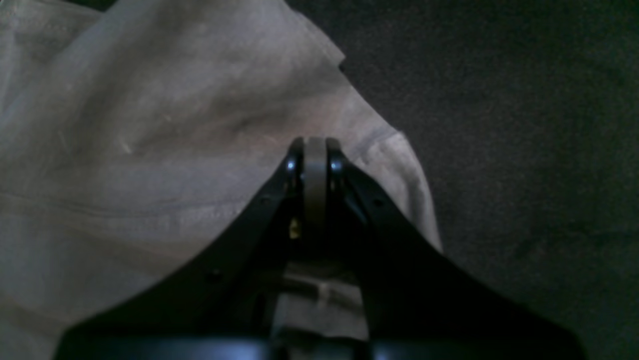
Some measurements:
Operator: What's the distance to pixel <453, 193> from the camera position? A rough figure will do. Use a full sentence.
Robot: Looking through the camera, pixel <453, 193> is about 5 in away.
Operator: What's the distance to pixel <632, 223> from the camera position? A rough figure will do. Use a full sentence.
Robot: Looking through the camera, pixel <632, 223> is about 5 in away.
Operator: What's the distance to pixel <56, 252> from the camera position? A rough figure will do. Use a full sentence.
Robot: Looking through the camera, pixel <56, 252> is about 5 in away.
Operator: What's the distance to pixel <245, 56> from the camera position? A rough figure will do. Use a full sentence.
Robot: Looking through the camera, pixel <245, 56> is about 5 in away.
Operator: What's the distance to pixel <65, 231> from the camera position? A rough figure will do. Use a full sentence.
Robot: Looking through the camera, pixel <65, 231> is about 5 in away.
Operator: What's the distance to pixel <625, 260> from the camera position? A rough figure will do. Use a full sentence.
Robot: Looking through the camera, pixel <625, 260> is about 5 in away.
